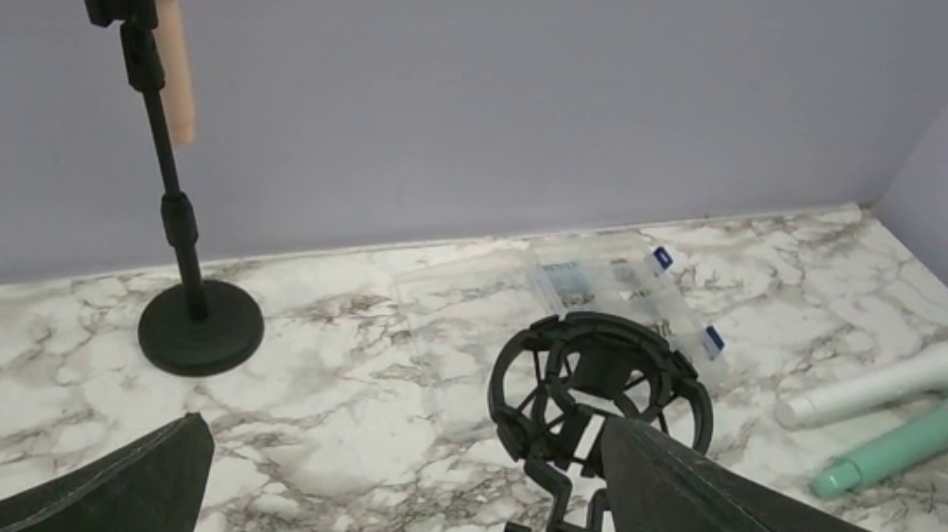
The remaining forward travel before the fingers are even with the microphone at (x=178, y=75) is 37.4 cm.
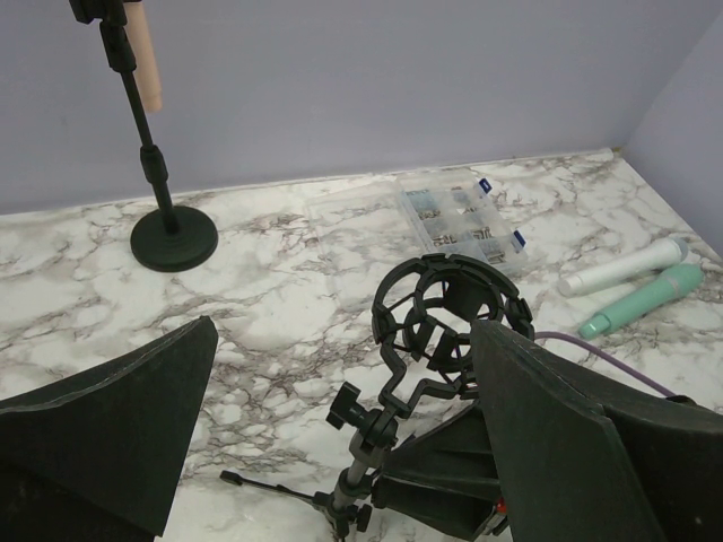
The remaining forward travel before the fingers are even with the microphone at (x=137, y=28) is 35.9 cm.
